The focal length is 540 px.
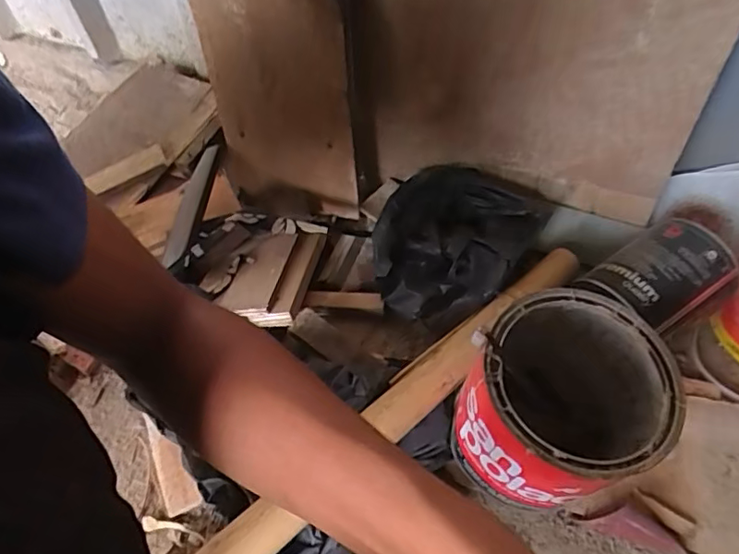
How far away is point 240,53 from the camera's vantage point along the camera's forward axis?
2.048 feet

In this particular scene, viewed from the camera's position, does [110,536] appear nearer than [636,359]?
Yes

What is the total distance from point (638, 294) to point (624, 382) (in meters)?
0.102

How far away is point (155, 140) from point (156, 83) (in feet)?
0.502

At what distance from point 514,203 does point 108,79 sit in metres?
0.817

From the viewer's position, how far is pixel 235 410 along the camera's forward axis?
0.954 ft

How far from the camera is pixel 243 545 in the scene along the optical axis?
43.9 cm

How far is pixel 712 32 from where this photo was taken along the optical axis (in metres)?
0.499

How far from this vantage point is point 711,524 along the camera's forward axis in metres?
0.504

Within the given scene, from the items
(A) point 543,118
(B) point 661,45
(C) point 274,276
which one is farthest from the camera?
(C) point 274,276

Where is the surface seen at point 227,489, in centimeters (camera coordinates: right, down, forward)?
(-13.4, 20.1, 51.1)

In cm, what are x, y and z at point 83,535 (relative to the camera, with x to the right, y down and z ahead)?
(-13.9, 12.6, 26.4)

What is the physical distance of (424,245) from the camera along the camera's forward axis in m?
0.643

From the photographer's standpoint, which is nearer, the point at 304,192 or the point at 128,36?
the point at 304,192

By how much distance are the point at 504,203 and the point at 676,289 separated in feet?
0.657

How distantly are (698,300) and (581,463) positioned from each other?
0.863ft

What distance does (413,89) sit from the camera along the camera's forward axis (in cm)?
63.3

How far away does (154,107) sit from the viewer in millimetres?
899

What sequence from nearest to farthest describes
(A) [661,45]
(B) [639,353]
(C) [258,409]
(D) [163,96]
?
(C) [258,409] → (B) [639,353] → (A) [661,45] → (D) [163,96]

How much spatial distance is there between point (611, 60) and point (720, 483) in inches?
16.89

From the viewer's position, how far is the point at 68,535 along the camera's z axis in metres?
0.252

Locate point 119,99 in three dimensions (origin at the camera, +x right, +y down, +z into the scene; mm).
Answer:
(-426, -303, 923)

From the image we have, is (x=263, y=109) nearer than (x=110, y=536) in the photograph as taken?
No
